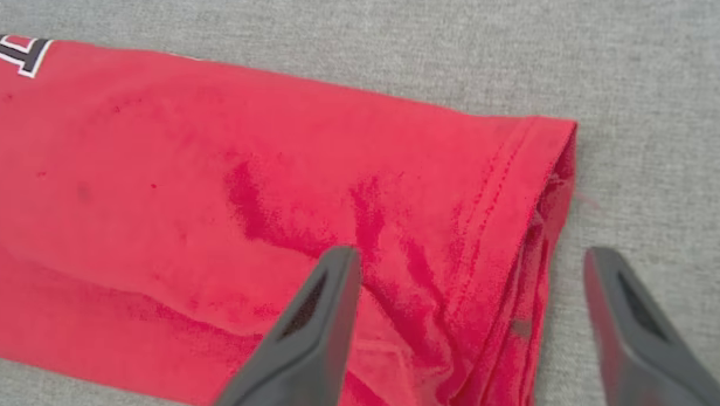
**Give the depth of the surface at 2,135 relative to the camera.**
Close to 26.8 centimetres.

**Compute the depth difference, the surface at 28,187 minus the surface at 505,56.**
By about 3.9 centimetres.

**Please tell me the depth of the surface at 83,310 as seen from the camera.**
24.9 centimetres.

**Straight-line distance, the surface at 2,135 to the surface at 291,211?**
About 14.8 centimetres.

**depth of the surface at 291,211**
It's about 19.7 centimetres away.

**Please tell me the depth of the surface at 666,22 as seen from the camera.**
It's about 18.7 centimetres away.

**How far does the camera sit from the surface at 189,386?**
That's 21.9 centimetres.

**How far is the surface at 83,310 to the surface at 505,56?**
19.5 centimetres or so.

